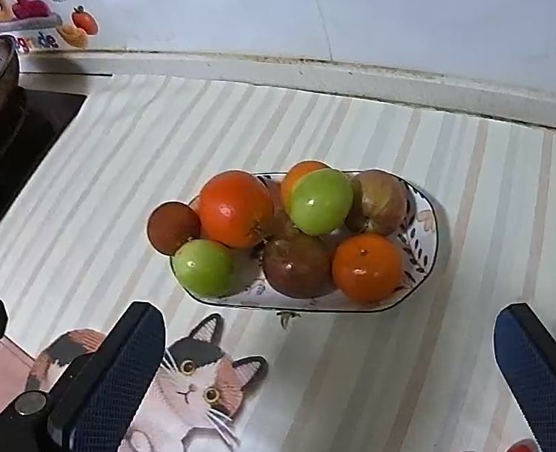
* **depth order point column 354, row 233 vs point column 185, row 133 - farther:** Point column 185, row 133.
* **nearer of point column 84, row 7 and point column 372, row 78:** Point column 372, row 78.
* **which nearer point column 314, row 437 vs point column 424, row 19:** Point column 314, row 437.
* **point column 373, row 26 distance to camera:** 476 mm.
* **spatial distance point column 373, row 26 to point column 424, row 19:** 62 mm.
